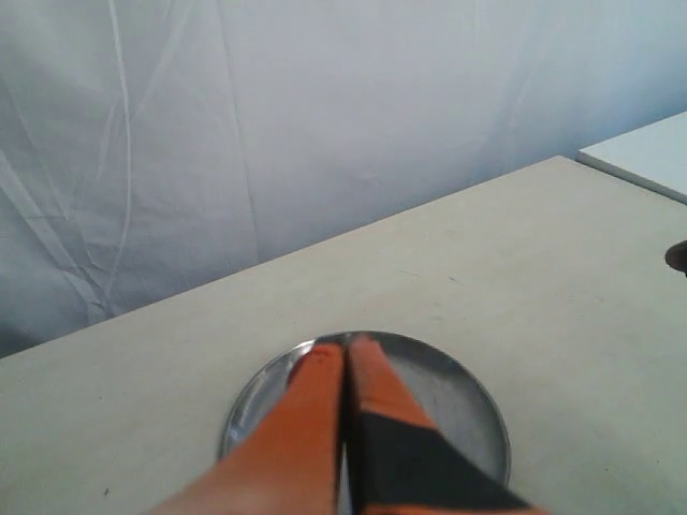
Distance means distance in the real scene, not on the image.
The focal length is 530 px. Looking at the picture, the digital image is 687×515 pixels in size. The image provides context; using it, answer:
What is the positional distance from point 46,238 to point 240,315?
276 millimetres

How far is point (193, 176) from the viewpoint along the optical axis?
29.49 inches

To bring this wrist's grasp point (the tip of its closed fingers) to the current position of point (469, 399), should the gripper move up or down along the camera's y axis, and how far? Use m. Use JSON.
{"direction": "down", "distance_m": 0.133}

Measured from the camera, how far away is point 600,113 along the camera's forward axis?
3.786 ft

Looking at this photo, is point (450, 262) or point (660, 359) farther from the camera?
point (450, 262)

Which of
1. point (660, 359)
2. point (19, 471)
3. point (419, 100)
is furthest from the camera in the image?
point (419, 100)

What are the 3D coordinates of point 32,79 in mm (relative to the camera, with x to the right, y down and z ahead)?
(-341, -170, 588)

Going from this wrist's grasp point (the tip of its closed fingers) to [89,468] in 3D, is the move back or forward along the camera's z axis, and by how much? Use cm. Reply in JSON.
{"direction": "forward", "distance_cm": 35.8}

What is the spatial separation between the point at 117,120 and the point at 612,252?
2.259ft

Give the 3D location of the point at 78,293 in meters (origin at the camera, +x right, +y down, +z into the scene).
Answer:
(-0.367, 0.083, 0.743)

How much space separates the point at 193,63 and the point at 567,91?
29.50 inches

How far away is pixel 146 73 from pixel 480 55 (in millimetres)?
545

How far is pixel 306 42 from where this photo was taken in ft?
2.39

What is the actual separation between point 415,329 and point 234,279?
25.3cm

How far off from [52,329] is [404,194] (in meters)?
0.61

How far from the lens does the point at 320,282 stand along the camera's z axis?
0.70m

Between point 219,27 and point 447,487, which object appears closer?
point 447,487

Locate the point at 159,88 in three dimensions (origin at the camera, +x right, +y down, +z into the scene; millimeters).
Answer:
(-227, -181, 661)

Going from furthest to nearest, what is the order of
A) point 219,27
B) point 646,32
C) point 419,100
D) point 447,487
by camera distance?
1. point 646,32
2. point 419,100
3. point 219,27
4. point 447,487

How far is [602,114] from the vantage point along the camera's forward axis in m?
1.16

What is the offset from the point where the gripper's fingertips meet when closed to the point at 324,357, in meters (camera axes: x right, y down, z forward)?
(-0.005, -0.008, -0.016)

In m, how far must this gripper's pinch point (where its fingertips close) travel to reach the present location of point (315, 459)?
0.05

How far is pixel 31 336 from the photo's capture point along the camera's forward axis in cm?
73.3

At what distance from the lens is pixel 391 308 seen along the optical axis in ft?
2.16

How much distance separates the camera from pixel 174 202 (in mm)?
754

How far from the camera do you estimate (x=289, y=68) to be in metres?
0.74

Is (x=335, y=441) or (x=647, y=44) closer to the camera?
(x=335, y=441)
